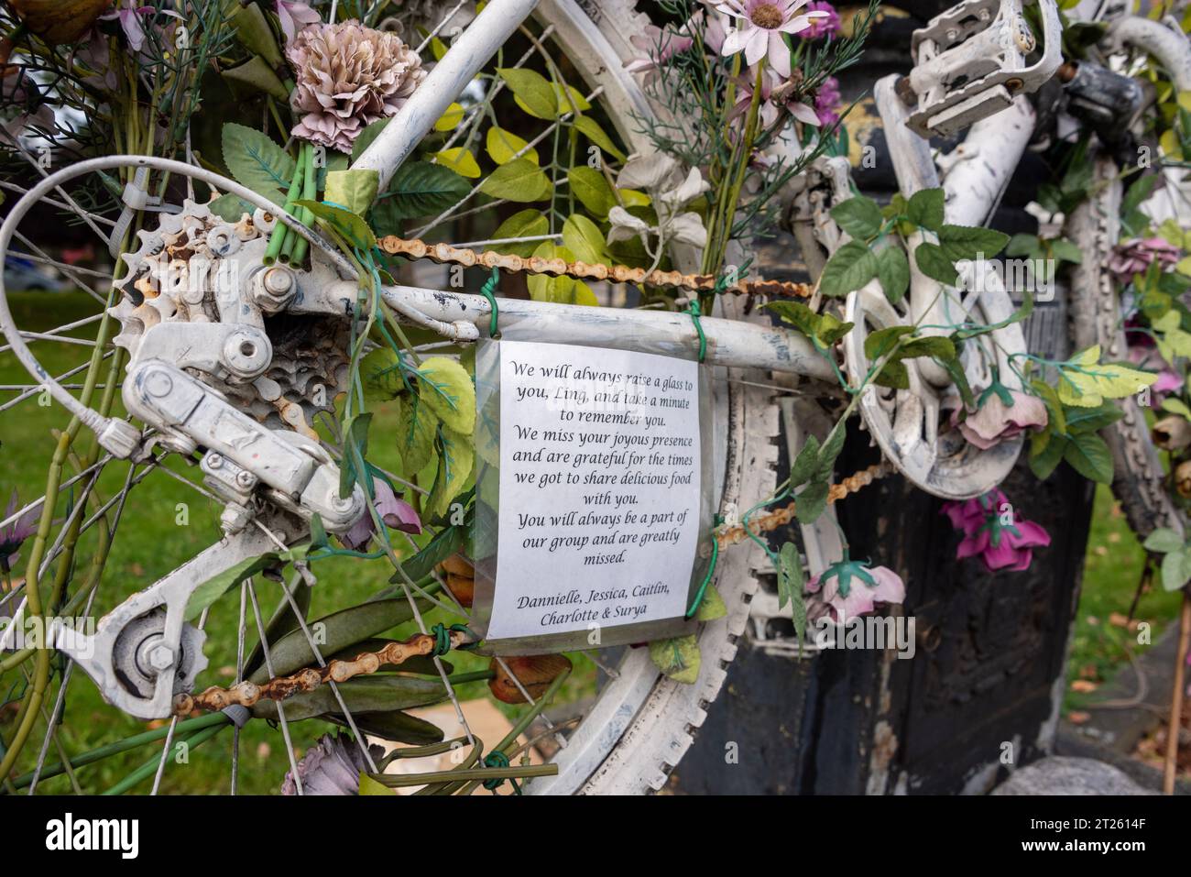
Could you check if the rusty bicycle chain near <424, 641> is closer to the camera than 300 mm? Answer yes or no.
No
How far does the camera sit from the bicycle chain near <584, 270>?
722 mm
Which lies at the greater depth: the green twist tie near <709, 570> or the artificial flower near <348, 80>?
The green twist tie
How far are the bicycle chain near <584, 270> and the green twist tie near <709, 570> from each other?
216 mm
